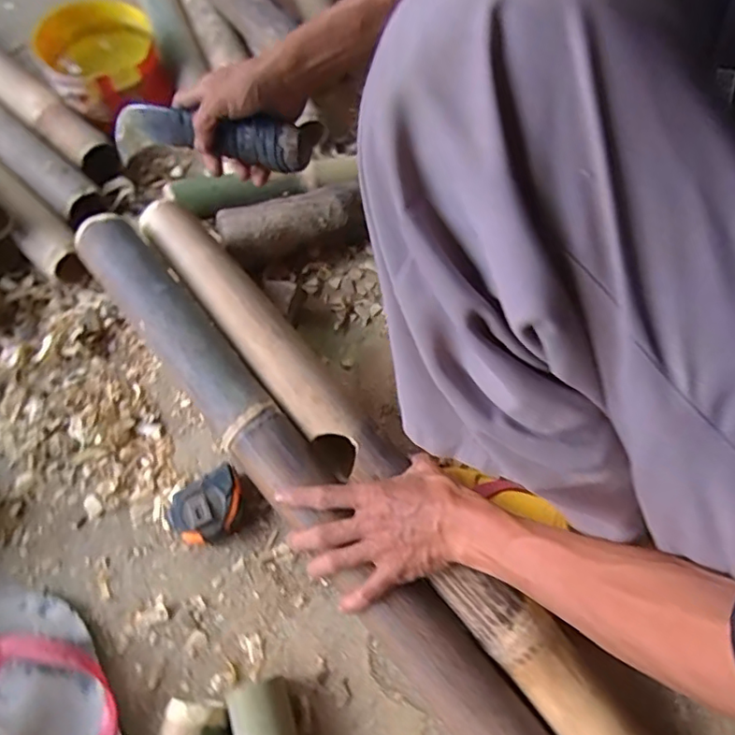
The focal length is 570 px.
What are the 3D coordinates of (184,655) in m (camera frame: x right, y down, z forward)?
(-0.158, 0.248, 0.493)

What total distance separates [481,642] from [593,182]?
1.278 ft

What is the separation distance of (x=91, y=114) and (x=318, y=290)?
35.8 cm

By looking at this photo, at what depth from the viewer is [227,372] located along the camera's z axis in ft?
1.671

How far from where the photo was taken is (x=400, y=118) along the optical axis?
17.1cm

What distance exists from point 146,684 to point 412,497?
11.01 inches

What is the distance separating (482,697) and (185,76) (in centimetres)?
72.9

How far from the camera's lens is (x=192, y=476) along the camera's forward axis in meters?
0.561

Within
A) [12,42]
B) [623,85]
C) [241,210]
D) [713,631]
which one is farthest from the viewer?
[12,42]

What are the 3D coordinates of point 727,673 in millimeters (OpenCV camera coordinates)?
(155, 131, 245)

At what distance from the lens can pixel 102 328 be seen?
24.09 inches

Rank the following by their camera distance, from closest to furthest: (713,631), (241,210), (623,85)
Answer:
(623,85) < (713,631) < (241,210)

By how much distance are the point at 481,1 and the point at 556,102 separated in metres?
0.033

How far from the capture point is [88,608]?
505 mm

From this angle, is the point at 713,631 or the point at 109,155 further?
the point at 109,155

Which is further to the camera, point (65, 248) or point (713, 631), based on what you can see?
point (65, 248)

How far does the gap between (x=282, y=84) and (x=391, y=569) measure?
1.299 ft

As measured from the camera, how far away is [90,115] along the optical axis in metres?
0.693

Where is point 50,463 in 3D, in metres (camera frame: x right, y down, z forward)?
(-0.308, 0.093, 0.557)

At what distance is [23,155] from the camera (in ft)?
2.121

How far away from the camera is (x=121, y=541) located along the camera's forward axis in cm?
53.0

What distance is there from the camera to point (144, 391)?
1.943 ft

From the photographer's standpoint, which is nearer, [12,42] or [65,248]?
[65,248]
